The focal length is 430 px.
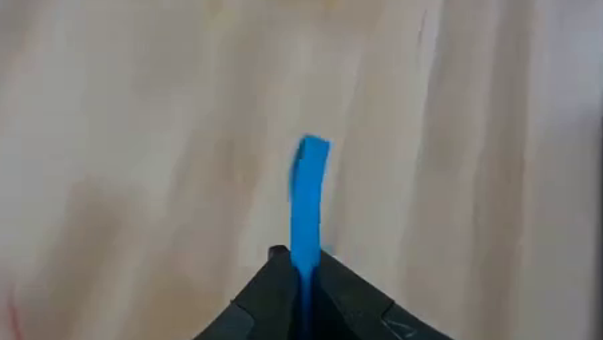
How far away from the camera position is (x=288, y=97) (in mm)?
252

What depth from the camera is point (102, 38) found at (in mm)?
225

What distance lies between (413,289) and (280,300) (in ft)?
0.621

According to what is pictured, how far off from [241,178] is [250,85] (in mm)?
55

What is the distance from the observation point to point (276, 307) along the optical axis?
72 mm

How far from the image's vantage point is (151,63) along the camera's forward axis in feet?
0.756

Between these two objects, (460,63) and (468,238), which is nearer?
(468,238)

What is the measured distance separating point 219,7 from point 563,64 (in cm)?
24.7

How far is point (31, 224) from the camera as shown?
0.191m

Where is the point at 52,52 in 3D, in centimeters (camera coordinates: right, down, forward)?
(-12.9, -6.1, 21.4)

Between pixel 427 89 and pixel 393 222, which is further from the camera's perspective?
pixel 427 89

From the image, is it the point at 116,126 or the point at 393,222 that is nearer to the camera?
the point at 116,126

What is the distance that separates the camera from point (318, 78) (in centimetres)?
26.2

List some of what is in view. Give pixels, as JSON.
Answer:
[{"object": "blue rubber band", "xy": [309, 200]}]

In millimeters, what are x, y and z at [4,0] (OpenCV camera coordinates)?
(-154, -88, 213)

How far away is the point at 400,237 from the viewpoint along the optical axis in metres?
0.253

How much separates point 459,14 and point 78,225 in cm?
27.6

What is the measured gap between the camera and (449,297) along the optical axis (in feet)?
0.830
